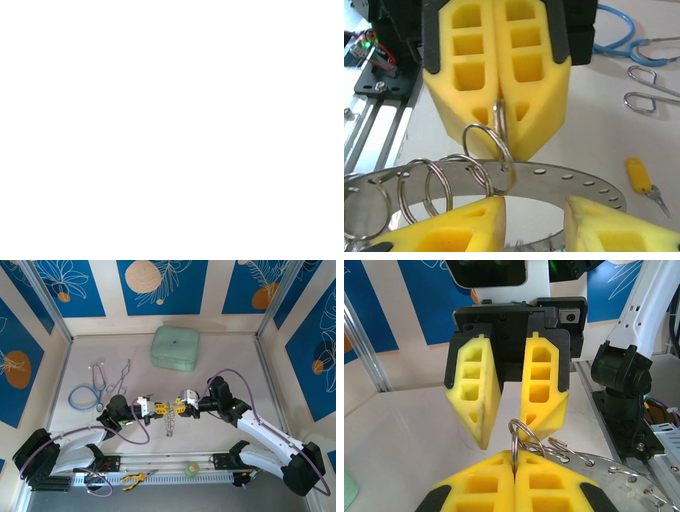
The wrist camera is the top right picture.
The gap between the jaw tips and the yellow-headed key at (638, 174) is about 28.4 cm.
